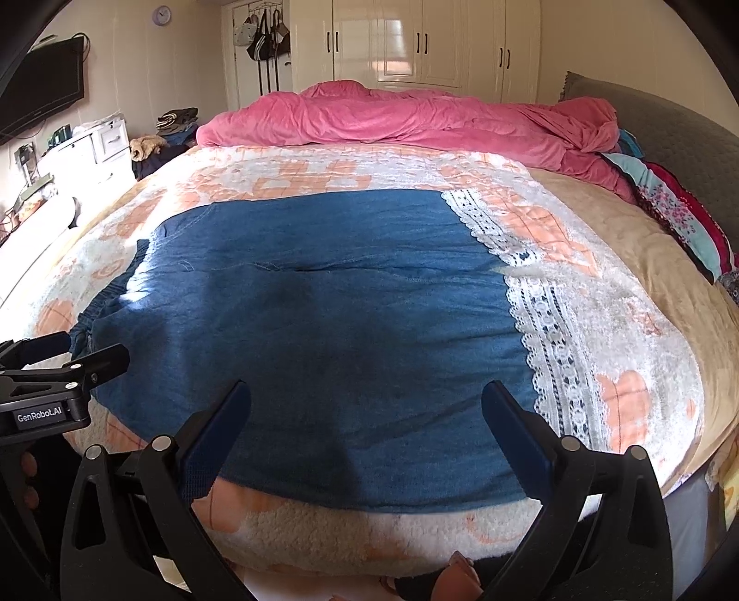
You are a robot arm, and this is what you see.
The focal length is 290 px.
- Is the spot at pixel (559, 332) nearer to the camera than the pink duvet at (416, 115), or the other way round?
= spot at pixel (559, 332)
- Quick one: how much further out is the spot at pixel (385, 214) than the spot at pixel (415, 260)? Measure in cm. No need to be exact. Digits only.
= 9
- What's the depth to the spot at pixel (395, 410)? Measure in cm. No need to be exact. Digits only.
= 17
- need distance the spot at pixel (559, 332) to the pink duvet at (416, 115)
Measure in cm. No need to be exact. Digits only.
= 76
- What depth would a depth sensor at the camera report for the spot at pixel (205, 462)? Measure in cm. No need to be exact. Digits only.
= 6
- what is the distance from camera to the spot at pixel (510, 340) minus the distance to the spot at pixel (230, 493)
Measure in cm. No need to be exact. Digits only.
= 7
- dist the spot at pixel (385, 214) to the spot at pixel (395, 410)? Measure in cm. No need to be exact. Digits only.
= 27
